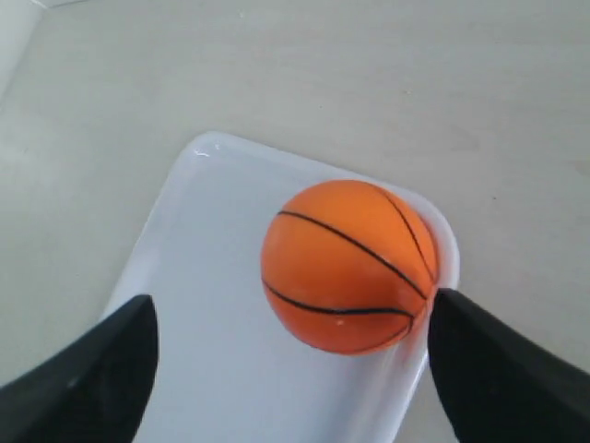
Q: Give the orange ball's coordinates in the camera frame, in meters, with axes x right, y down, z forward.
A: (0.016, 0.018, 0.131)
